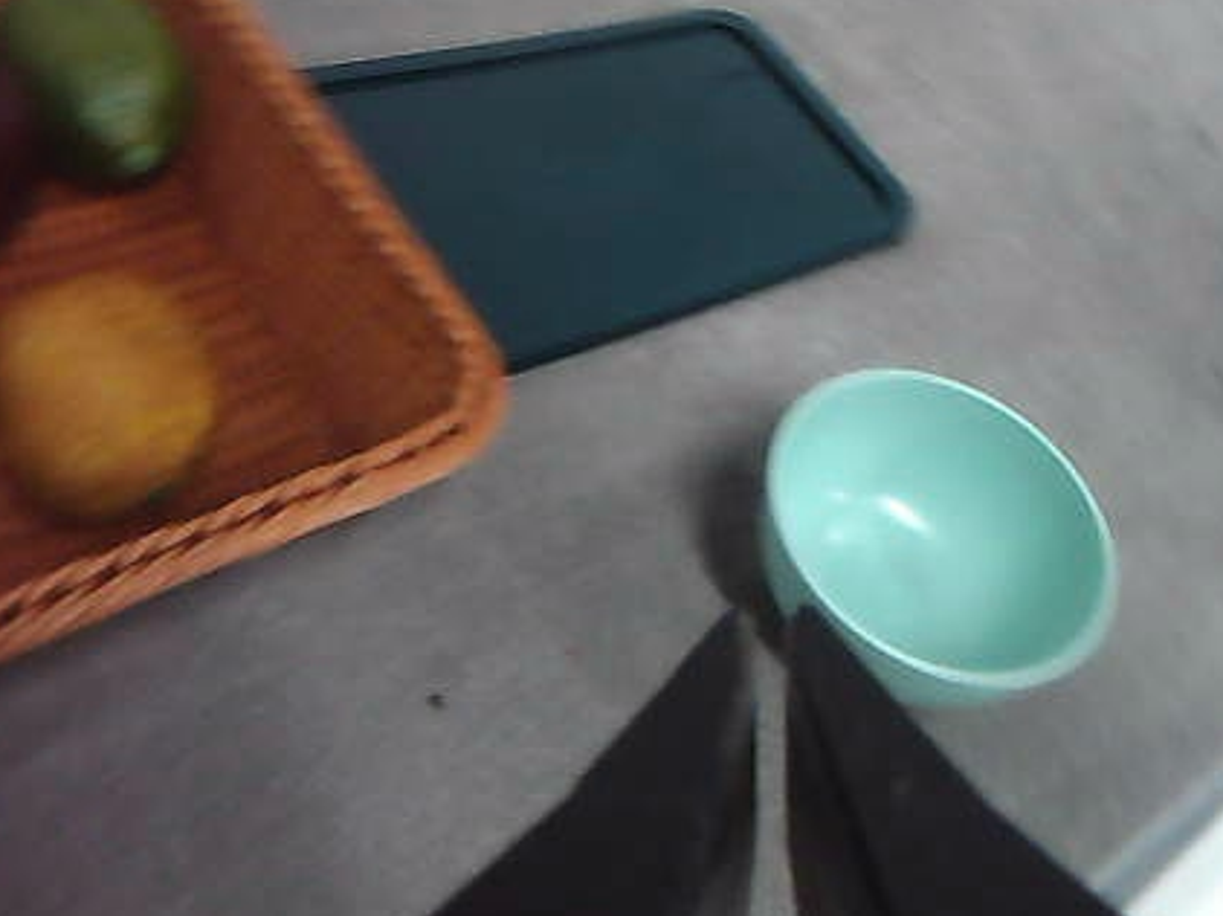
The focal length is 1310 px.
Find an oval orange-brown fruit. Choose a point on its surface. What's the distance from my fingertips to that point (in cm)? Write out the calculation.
Where the fingertips would meet: pixel (783, 648), depth ≈ 12.3 cm
Oval orange-brown fruit: pixel (99, 395), depth ≈ 35.4 cm
Forward = object depth - fingertip depth = 35.4 - 12.3 = 23.1 cm
Right of the fingertips ≈ -18.1 cm
Down from the fingertips ≈ -1.3 cm
Distance = √(forward² + right² + down²) = √(23.1² + (-18.1)² + (-1.3)²) = 29.4 cm
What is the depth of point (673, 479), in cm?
46.5
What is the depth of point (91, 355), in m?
0.357
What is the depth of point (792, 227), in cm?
57.3
